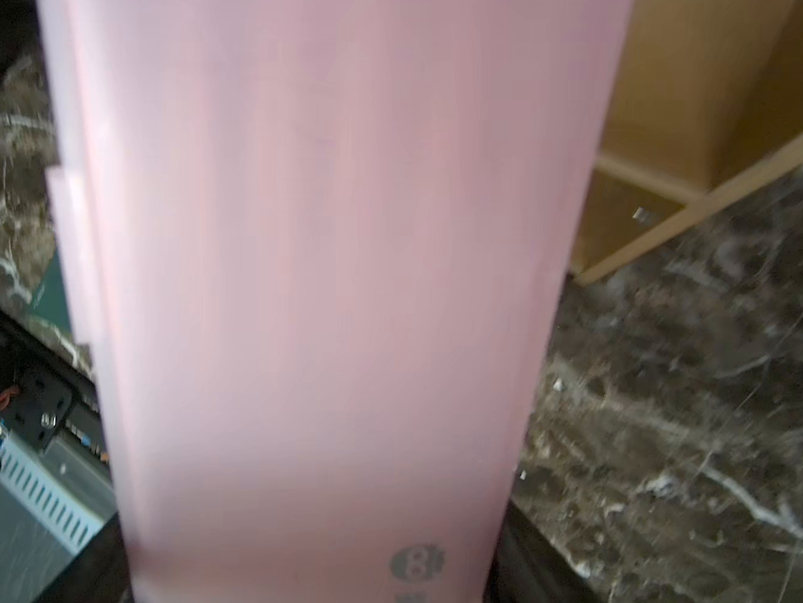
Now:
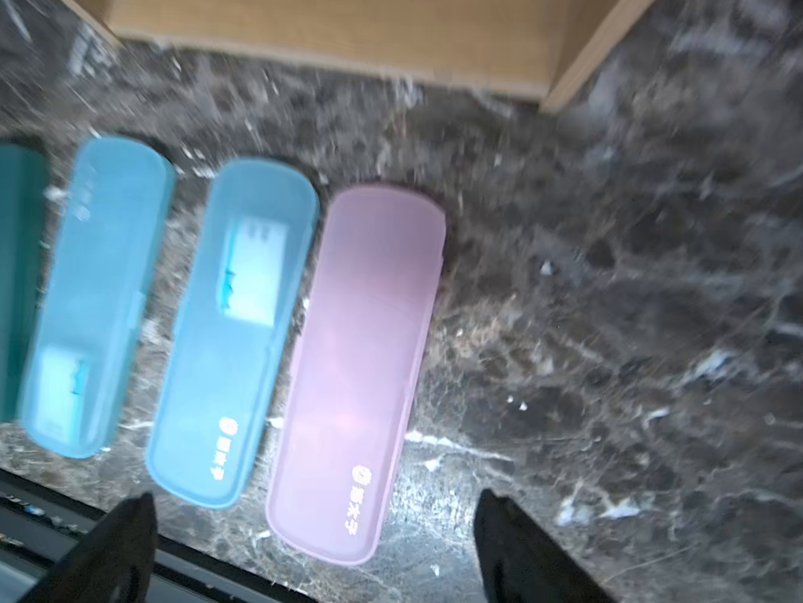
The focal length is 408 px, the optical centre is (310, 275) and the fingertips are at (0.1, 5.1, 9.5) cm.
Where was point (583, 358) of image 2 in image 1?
[571, 454]
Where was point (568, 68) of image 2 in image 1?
[597, 263]
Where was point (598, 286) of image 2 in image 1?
[590, 407]
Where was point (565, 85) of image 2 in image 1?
[594, 271]
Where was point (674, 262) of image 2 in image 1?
[645, 407]
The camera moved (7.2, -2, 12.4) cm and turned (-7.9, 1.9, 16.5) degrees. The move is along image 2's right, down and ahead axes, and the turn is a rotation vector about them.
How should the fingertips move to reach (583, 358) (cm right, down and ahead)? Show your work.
Same point in image 1: (571, 454)
Lens distortion: small, but non-square pixels can throw off triangulation
Depth by eye ≈ 24.1 cm
Right of the camera ≈ 16.1 cm
Down from the camera ≈ 4.5 cm
Offset = (right, down, depth) − fingertips = (16.1, 4.5, 24.1) − (0.1, 5.1, 9.5) = (16.0, -0.6, 14.6) cm
Between the fingers? no
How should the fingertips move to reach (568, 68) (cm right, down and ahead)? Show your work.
Same point in image 1: (597, 263)
Lens distortion: small, but non-square pixels can throw off triangulation
Depth by eye ≈ 20.6 cm
Right of the camera ≈ 13.0 cm
Down from the camera ≈ -9.8 cm
Offset = (right, down, depth) − fingertips = (13.0, -9.8, 20.6) − (0.1, 5.1, 9.5) = (12.9, -14.9, 11.1) cm
Between the fingers? no
